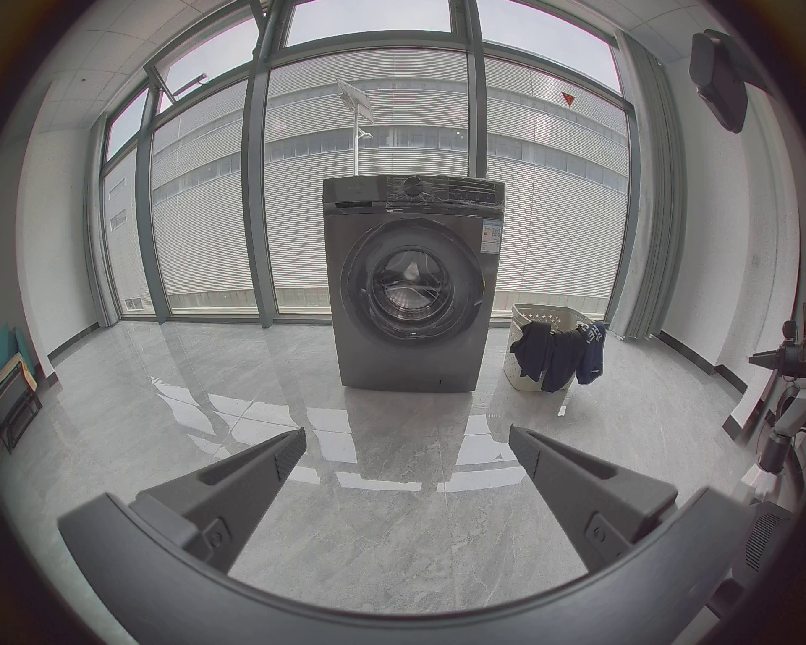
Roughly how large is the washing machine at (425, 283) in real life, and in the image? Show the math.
Physical span ≈ 58.1 cm
Edges: (328, 281), (495, 286)
Span in the image = sqrt((495 - 328)^2 + (286 - 281)^2) = 167 px
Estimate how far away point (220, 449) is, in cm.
57.7
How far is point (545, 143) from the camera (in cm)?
107.8
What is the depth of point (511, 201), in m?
1.278
